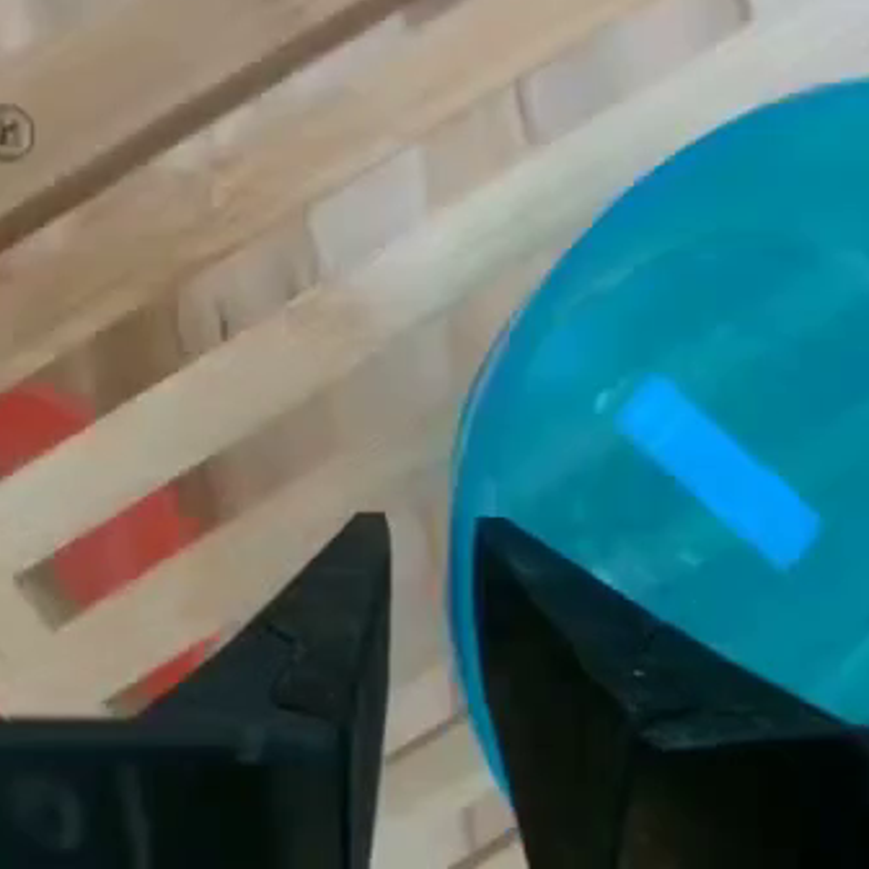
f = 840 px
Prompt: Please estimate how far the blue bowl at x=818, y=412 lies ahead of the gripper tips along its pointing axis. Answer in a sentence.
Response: The forward distance from the fingertips along the gripper's axis to the blue bowl is 1.2 inches.

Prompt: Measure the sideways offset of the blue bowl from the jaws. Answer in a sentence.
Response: The left/right displacement of the blue bowl relative to the tool tip is 2.5 inches right.

